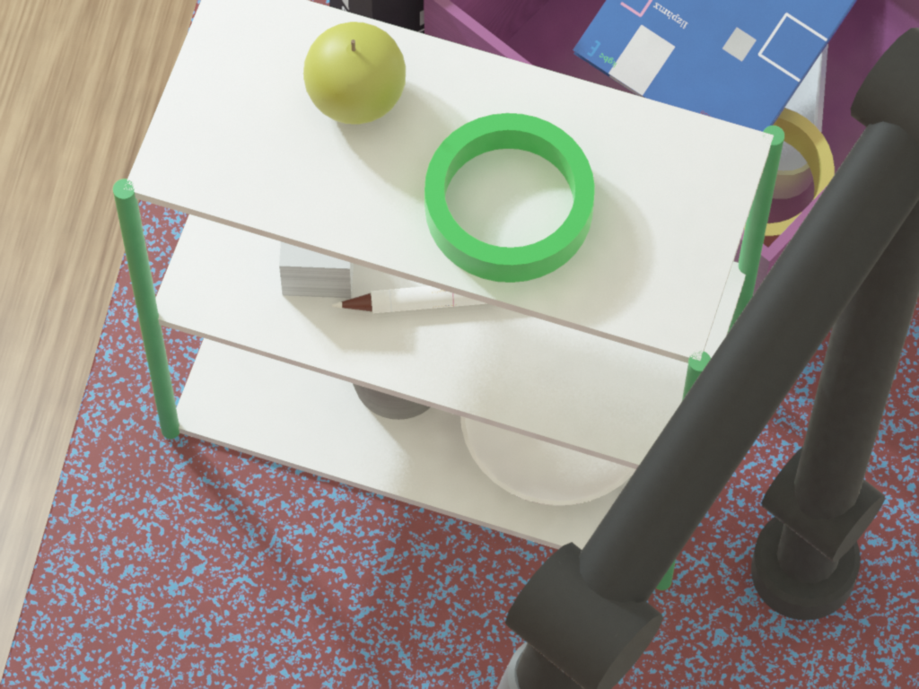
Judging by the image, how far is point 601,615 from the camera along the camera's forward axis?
1647mm

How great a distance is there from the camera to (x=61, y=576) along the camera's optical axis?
2255mm

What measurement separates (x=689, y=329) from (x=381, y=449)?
411 millimetres

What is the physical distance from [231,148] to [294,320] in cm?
18.5

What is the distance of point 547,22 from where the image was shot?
7.964 feet

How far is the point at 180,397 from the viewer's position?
2300 mm

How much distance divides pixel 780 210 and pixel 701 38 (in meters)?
0.154

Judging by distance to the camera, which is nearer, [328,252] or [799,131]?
[328,252]

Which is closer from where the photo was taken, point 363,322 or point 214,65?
point 214,65

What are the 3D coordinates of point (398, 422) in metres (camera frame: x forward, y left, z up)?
(2.293, 0.042, -0.054)

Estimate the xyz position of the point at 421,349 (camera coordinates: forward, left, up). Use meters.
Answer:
(2.118, 0.024, -0.003)

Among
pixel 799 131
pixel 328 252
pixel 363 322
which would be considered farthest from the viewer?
pixel 799 131

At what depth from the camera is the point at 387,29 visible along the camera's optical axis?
200.7cm

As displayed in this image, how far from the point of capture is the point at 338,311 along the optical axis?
2.129m

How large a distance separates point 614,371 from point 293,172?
0.270 meters

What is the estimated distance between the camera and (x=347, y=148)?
197.4cm

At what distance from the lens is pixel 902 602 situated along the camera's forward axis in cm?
225.0

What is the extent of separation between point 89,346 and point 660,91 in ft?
2.929

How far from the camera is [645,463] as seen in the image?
5.438ft

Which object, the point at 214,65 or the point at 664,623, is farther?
the point at 664,623

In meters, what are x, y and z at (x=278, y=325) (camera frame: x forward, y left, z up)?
(2.125, 0.115, 0.012)

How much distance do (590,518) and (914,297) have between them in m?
0.495

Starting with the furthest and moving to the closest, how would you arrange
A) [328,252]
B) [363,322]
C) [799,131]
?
[799,131]
[363,322]
[328,252]
